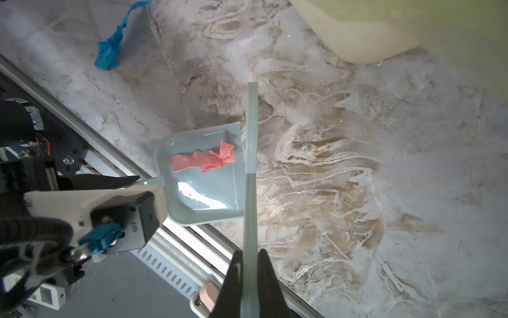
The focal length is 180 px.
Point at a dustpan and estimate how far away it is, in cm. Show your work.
Pixel: (205, 198)
Edge pixels: (187, 131), (203, 223)
Size in pixels = √((203 − 187)² + (223 − 131)²) = 93 px
Physical size ≈ 12.5 cm
Distance = focal length × physical size / size in pixels = 180 × 12.5 / 93 = 24.2 cm
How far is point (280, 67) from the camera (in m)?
0.22
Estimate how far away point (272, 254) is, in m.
0.28
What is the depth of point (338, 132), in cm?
22.9
